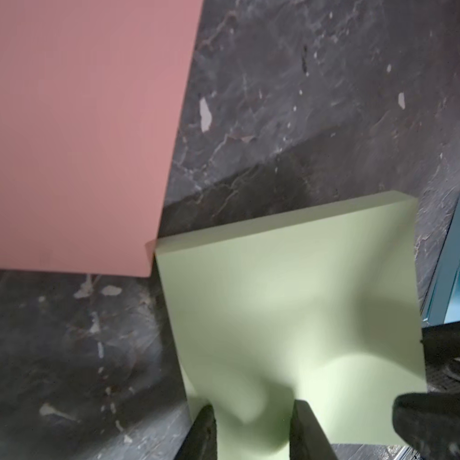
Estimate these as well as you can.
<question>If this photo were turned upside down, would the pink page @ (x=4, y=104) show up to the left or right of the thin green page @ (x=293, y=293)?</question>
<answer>right</answer>
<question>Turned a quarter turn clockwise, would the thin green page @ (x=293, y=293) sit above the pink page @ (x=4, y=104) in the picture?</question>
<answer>no</answer>
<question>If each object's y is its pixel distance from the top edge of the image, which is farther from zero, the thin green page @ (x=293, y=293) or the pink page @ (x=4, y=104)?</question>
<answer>the thin green page</answer>
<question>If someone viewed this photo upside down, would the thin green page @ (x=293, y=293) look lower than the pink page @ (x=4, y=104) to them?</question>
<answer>no</answer>
